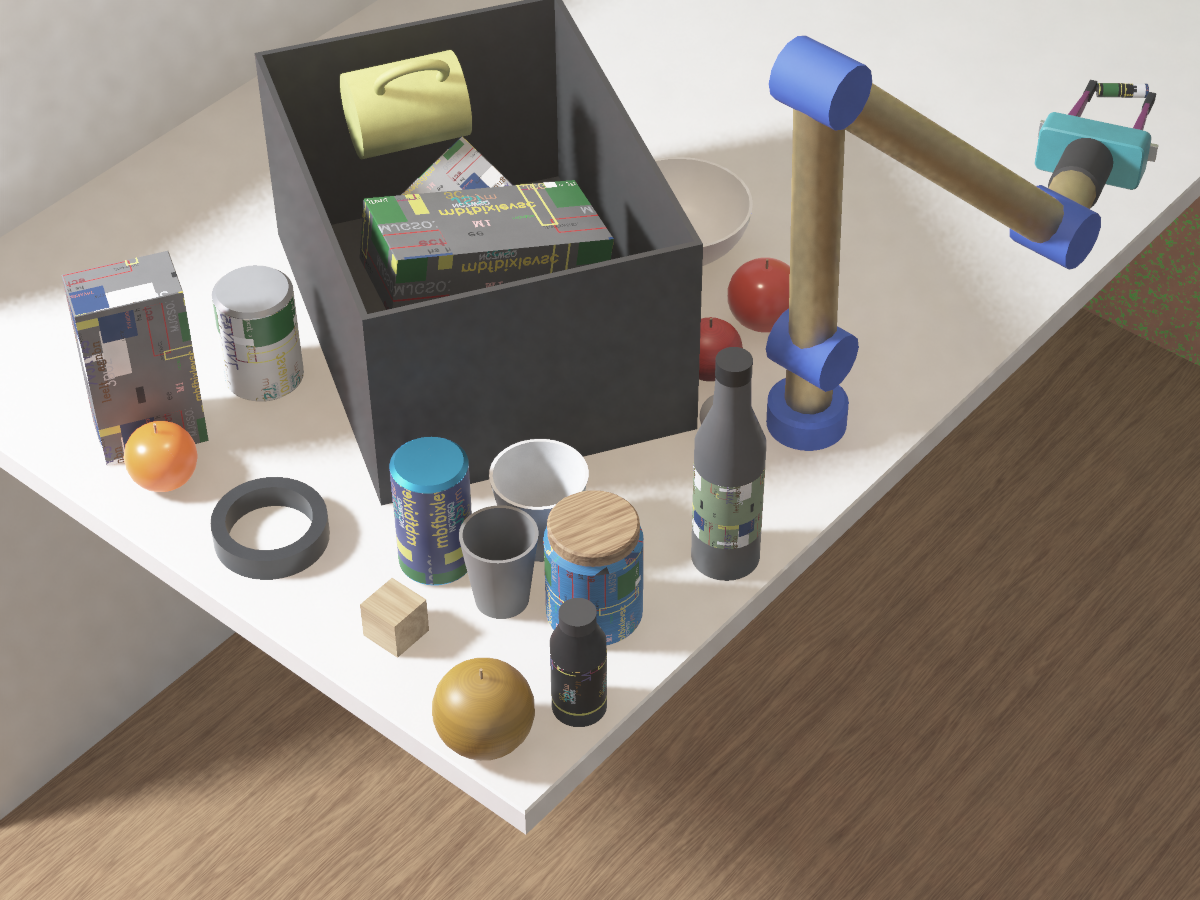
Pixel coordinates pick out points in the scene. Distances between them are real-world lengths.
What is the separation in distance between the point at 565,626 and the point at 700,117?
82.9 cm

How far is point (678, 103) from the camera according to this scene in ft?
8.318

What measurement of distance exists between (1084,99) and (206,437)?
91.3 centimetres

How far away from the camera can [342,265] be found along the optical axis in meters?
2.008

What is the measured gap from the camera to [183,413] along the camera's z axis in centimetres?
213.9

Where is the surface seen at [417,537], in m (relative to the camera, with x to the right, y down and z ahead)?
(-0.154, 0.074, 2.000)

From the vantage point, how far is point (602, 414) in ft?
6.975

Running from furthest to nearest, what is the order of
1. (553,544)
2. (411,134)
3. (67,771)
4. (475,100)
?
(67,771) → (475,100) → (411,134) → (553,544)

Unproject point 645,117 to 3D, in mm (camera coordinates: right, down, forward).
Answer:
(48, -353, 2518)

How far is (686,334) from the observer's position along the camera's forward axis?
209.2 cm

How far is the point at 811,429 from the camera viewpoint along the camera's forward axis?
2.134m

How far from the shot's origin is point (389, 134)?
2184 millimetres

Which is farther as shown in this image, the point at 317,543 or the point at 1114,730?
the point at 1114,730

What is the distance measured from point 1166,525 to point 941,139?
4.334 ft

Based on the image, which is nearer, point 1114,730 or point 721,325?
point 721,325

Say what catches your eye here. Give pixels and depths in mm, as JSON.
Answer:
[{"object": "cup", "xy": [499, 558], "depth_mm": 2031}, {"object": "can", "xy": [258, 333], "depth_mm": 2145}]

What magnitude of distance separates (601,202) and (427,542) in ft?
1.508

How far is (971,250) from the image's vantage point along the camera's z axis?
92.87 inches
